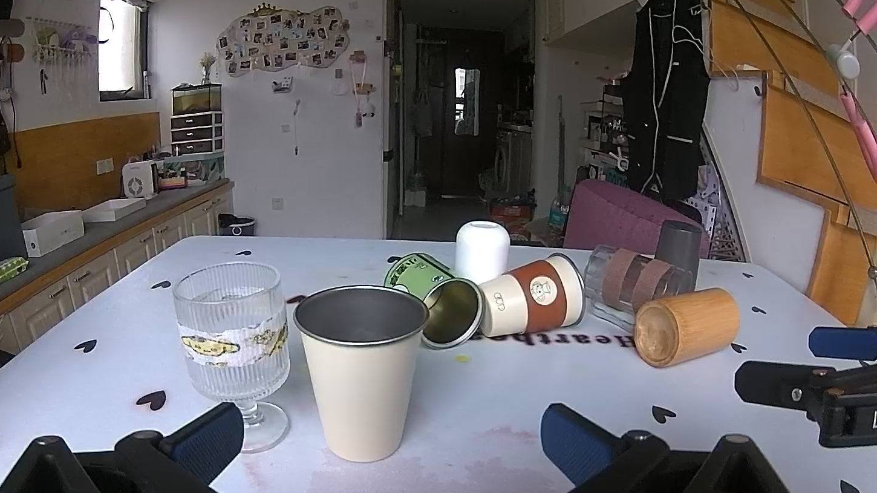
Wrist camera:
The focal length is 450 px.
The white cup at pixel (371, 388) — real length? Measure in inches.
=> 4.6
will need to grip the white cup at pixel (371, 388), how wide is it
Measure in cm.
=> 6.6
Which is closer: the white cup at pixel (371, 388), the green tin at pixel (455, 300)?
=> white cup
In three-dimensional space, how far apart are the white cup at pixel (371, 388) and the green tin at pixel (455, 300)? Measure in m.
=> 0.210
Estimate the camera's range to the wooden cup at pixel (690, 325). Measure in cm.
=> 36.7
